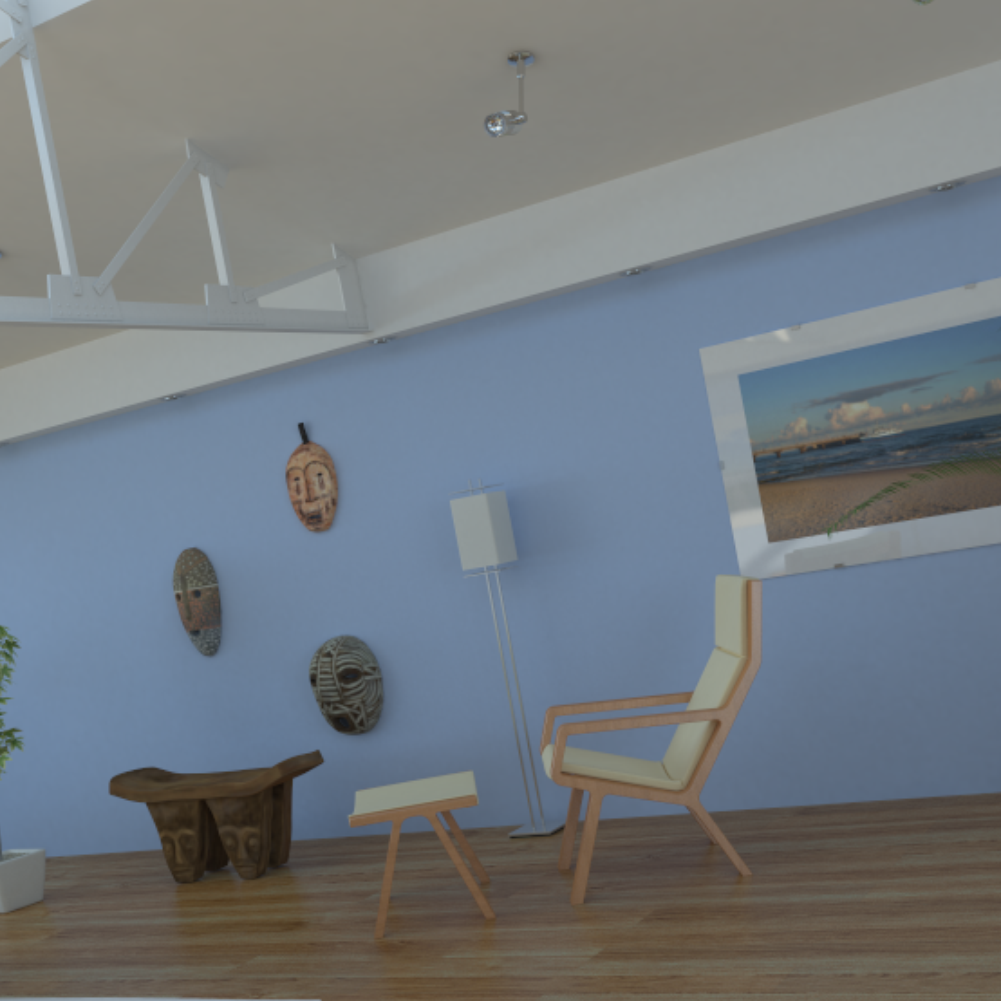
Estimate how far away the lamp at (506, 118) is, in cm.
545.9
